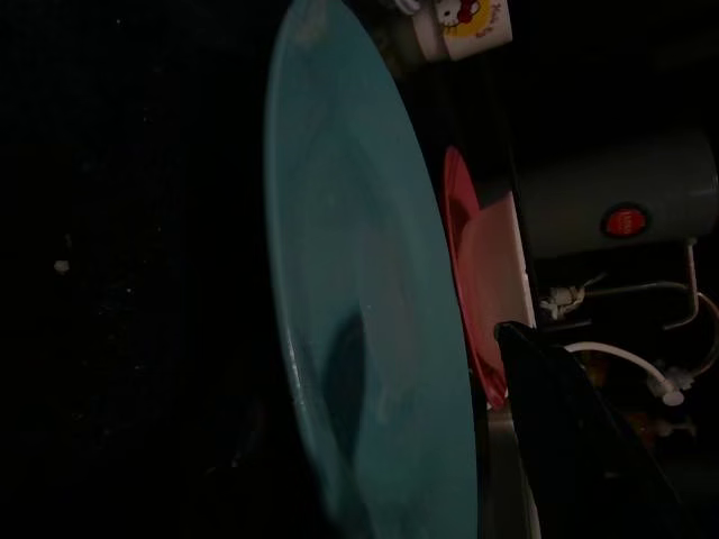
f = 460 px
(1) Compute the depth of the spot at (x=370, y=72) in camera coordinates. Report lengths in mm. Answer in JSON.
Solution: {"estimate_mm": 189}
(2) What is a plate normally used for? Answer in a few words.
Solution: Serving or holding food
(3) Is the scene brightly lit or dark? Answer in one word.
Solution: Dark
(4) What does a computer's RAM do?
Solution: Temporarily stores data in use
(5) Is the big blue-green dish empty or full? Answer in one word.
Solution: Empty
